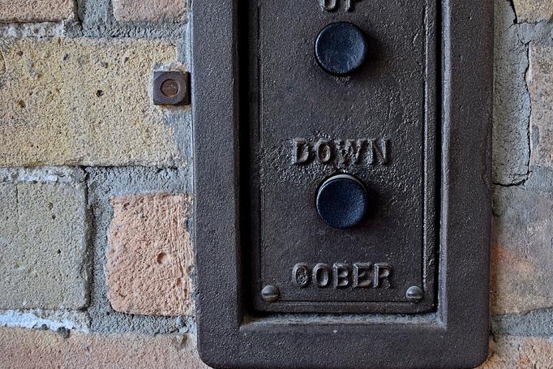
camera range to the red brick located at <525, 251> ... 311 millimeters.
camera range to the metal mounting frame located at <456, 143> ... 295 millimeters.
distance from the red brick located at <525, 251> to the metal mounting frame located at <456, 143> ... 67 millimeters.
